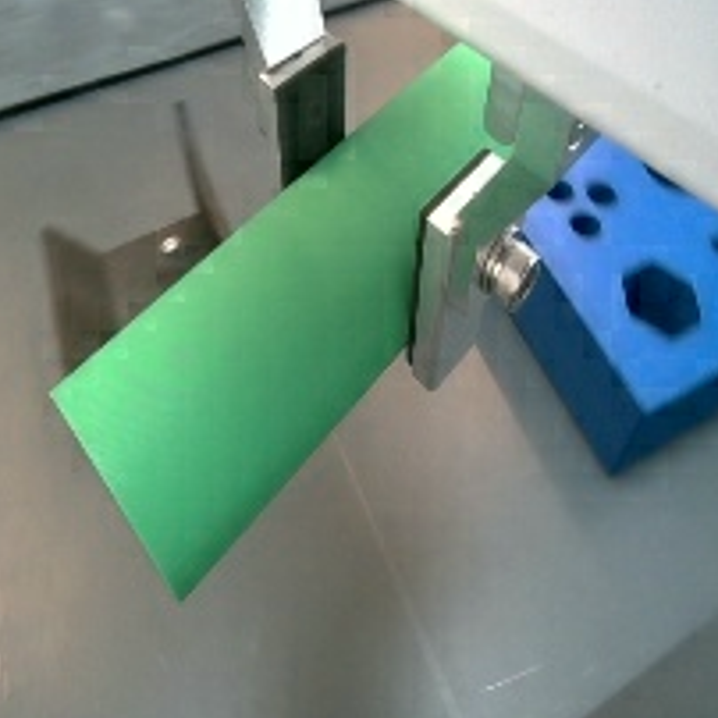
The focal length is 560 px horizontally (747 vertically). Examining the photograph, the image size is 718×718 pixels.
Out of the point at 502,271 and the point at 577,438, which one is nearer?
the point at 502,271

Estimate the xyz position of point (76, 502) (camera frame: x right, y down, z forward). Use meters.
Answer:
(-0.158, 0.060, 0.302)

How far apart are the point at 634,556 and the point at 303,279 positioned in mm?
252

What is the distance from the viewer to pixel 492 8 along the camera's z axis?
6.7 cm

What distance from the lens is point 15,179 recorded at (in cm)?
43.4

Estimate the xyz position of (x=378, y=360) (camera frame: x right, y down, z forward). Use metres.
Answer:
(0.004, 0.000, 0.129)

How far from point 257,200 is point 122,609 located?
241 millimetres

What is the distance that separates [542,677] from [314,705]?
10.9 centimetres

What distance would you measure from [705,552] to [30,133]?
0.538 m

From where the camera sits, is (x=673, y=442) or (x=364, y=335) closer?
(x=364, y=335)

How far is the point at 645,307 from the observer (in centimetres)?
33.9

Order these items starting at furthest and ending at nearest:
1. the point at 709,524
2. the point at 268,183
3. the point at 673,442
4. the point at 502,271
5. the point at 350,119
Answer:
the point at 350,119
the point at 268,183
the point at 673,442
the point at 709,524
the point at 502,271

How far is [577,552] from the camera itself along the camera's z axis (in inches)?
11.50

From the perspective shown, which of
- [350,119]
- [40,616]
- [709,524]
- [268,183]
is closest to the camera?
[40,616]

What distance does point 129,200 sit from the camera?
0.422 m

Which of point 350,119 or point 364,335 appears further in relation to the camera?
point 350,119

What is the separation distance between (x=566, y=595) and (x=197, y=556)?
0.231 metres

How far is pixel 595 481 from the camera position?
0.312 m

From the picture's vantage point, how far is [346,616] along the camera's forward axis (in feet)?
0.899

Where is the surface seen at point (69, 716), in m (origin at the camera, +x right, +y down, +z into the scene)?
(-0.136, 0.126, 0.250)

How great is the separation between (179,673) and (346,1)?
48.3 centimetres

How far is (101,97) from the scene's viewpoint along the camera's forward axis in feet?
1.599

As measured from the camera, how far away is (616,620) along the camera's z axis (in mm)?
275
